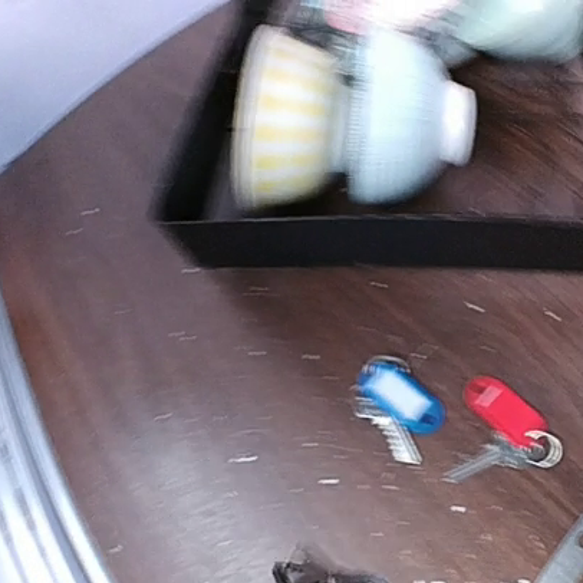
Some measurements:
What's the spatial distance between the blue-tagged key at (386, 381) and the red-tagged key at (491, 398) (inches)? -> 2
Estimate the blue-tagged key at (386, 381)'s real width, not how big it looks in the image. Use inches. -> 1
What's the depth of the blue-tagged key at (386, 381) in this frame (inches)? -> 11
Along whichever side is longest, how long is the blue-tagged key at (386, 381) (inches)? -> 2
